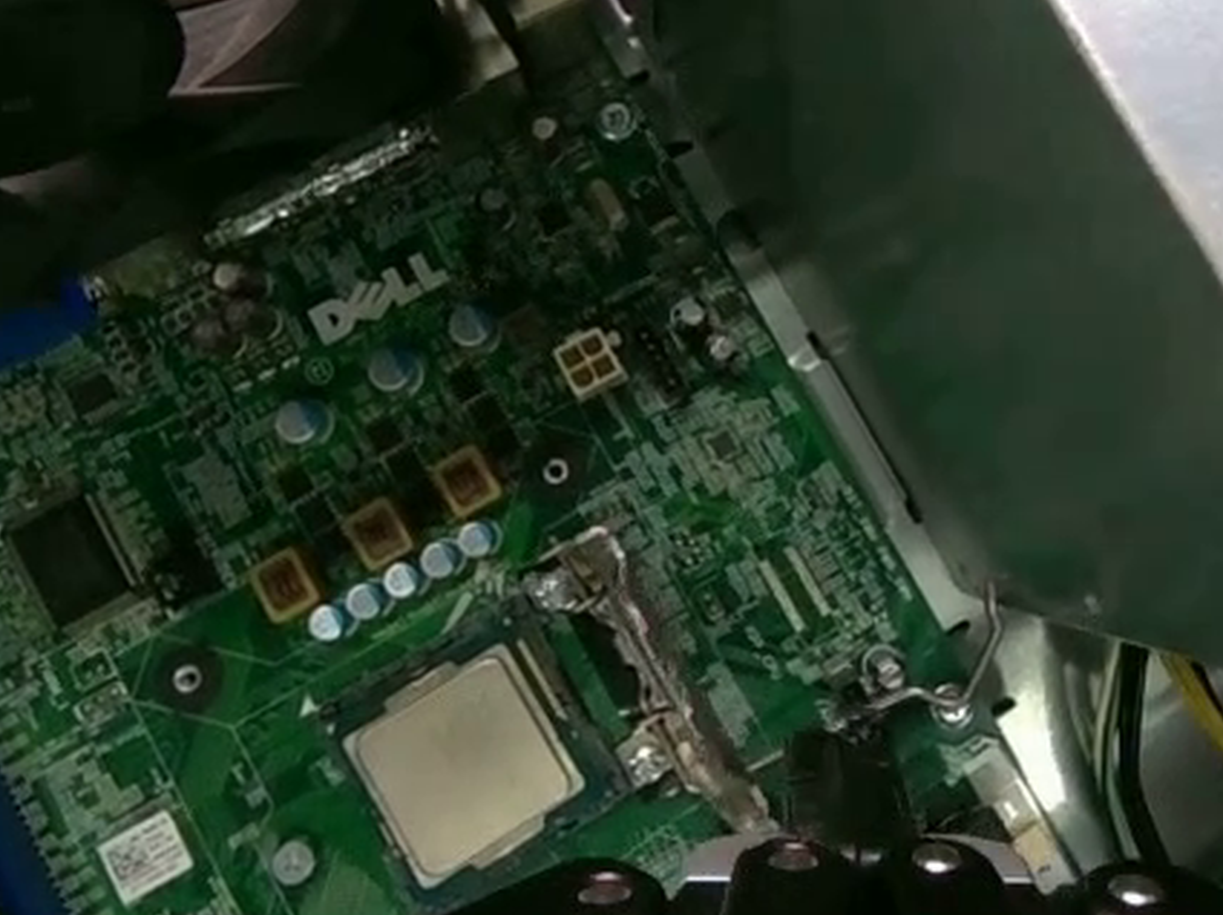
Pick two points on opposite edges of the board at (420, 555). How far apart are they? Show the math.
True size ≈ 15.9 cm
Edge pixels: (8, 780), (783, 358)
Size in the image = √((783 − 8)² + (780 − 358)²) = 882 px
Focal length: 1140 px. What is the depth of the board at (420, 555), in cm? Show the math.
Distance from the camera = focal length × true size / size in the image = 1140 × 15.9 / 882 = 20.6 cm
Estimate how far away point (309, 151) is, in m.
0.176
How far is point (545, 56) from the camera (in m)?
0.221
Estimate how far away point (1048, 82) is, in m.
0.097
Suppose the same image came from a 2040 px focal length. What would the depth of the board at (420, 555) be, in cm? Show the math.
Distance from the camera = focal length × true size / size in the image = 2040 × 15.9 / 882 = 36.8 cm
